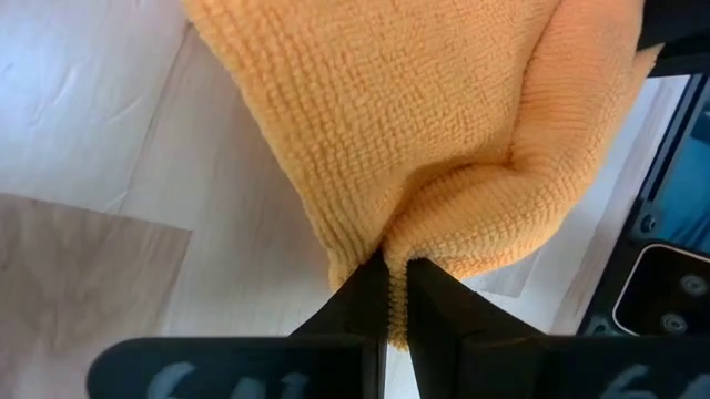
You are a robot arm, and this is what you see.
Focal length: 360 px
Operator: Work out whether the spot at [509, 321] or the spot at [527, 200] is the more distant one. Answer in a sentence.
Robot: The spot at [527, 200] is more distant.
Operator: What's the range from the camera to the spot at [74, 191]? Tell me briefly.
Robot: 8.1cm from the camera.
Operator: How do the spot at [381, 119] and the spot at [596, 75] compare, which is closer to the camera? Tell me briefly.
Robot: The spot at [381, 119].
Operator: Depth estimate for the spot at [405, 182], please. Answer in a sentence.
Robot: Its depth is about 10.6cm.
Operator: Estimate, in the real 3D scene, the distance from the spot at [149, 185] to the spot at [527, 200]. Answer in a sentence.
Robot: They're about 10.8cm apart.
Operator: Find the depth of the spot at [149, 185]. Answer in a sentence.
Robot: The depth is 8.6cm.
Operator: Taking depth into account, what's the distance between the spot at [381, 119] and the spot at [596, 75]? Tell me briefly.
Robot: Roughly 8.2cm in a straight line.
